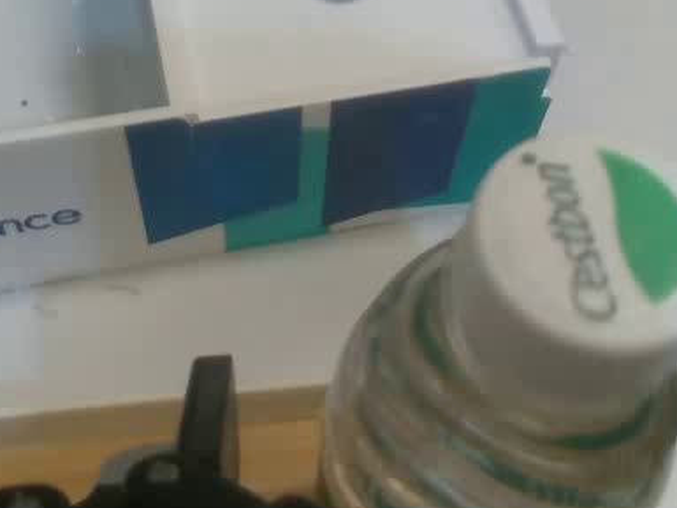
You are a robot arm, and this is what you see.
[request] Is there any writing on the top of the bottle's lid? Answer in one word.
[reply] Yes
[request] Please tell me the depth of pixel (553, 166) as seen from the camera. In m, please. Tell me briefly.
[reply] It's about 0.137 meters away.
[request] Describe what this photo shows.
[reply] A clear bottle with a printed cap stands on the right, seen from above. Behind it on a white surface is a white box with blue and teal shapes on its side. A dark object, which may be part of the gripper, shows at the bottom left in front of a strip of light brown.
[request] Which would the camera see as farther away: the bottle @ (533, 408) or pixel (271, 391)? Tell me briefly.
[reply] Pixel (271, 391) lies farther out.
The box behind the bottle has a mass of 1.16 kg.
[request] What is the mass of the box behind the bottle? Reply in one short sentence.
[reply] The box has a mass of 1.16 kg.
[request] Find the distance between the bottle @ (533, 408) and pixel (185, 55). In m, please. Tell me briefly.
[reply] roughly 0.170 meters
[request] What's the depth to pixel (185, 55)? In m, please. Tell me briefly.
[reply] The camera is 0.281 meters from pixel (185, 55).
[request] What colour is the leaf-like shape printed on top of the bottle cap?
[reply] The leaf-like shape is green.
